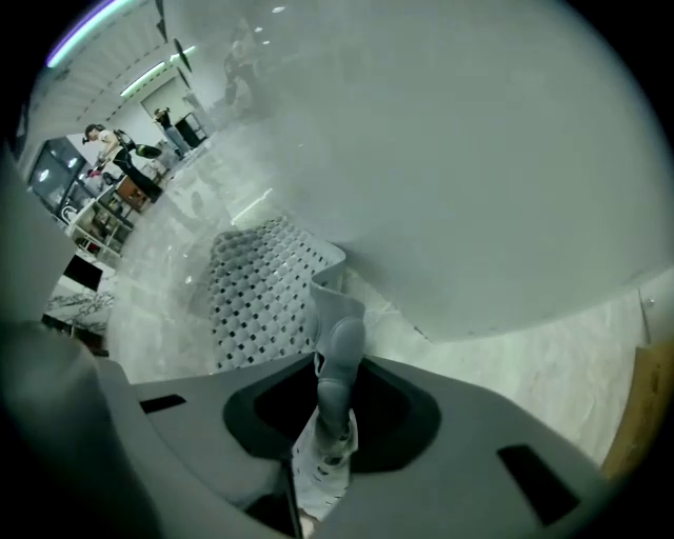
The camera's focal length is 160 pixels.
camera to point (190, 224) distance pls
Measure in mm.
Point (190, 224) is at a depth of 547 mm.
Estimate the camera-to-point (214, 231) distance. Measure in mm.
Relative to the camera, point (214, 231) sits at a depth of 477 mm.
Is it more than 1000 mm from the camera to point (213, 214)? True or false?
False.
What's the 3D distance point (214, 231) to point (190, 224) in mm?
In the real scene, point (214, 231) and point (190, 224) are separated by 237 mm, point to point.
